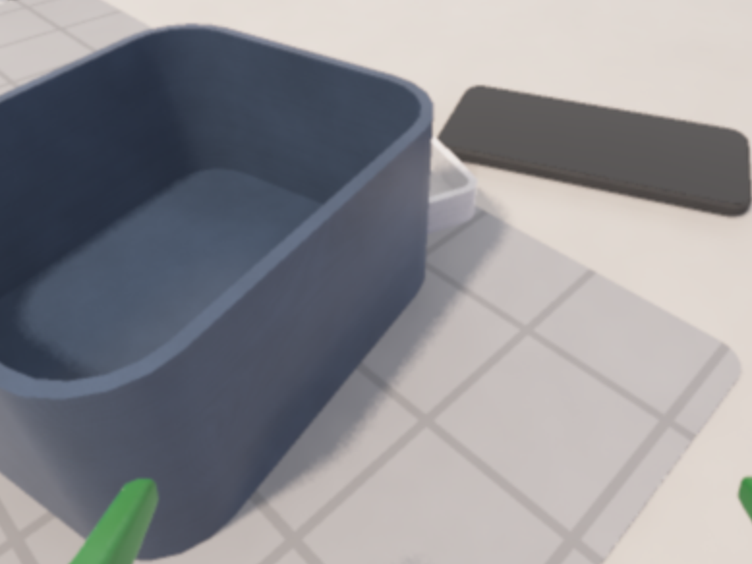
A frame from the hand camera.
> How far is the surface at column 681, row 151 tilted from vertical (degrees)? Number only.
90
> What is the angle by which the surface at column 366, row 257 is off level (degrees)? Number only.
90
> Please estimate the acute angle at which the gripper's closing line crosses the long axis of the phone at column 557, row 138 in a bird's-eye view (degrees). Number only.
21
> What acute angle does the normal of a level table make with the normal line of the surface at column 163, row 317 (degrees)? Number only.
0
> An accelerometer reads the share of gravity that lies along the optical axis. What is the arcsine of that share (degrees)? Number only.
44
